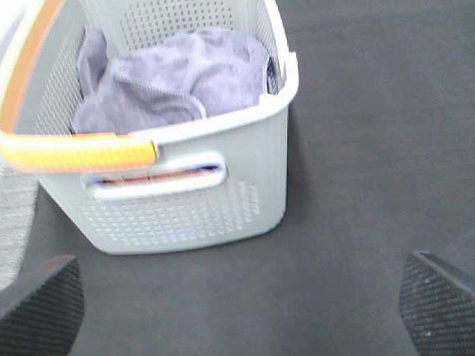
Input: Does the end effector have to travel left to line up with the orange bar at (76,149)?
Output: Yes
Input: Given the gripper's current pointing direction, how far ahead of the fingertips is the orange bar at (76,149) in inches? A rough figure will do. Reply in plain English.
Output: 7in or so.
